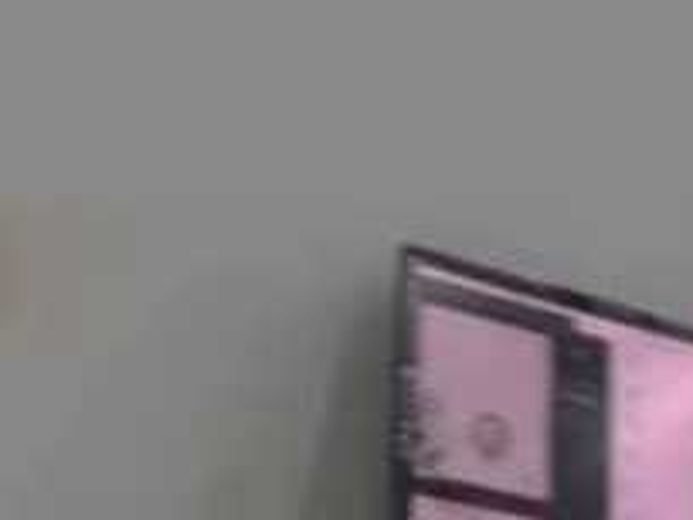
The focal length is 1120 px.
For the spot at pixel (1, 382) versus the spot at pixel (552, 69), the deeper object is the spot at pixel (552, 69).
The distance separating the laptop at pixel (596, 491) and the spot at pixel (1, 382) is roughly 0.421 metres.
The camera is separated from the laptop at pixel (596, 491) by 0.824 metres.
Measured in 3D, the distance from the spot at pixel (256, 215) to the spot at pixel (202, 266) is 0.053 metres.
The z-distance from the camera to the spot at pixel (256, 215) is 0.778 metres.
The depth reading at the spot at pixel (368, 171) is 0.824 metres.
